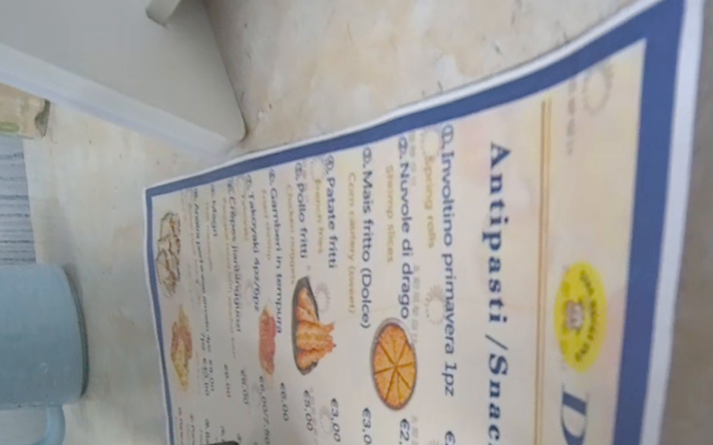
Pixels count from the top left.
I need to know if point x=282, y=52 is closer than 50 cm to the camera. Yes
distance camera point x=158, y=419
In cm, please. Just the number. 32.5
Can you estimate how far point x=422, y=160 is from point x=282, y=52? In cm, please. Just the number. 7.2
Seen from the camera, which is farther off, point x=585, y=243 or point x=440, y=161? point x=440, y=161
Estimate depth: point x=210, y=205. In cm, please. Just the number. 24.8
